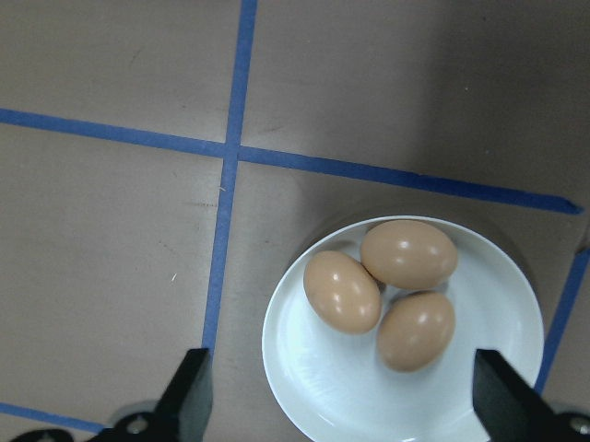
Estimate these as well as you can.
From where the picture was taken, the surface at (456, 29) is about 253 mm away.
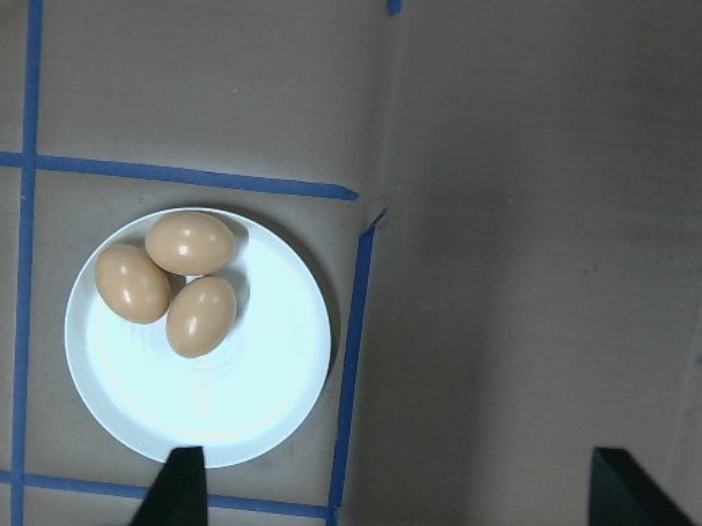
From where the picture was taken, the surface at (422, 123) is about 418 mm away.
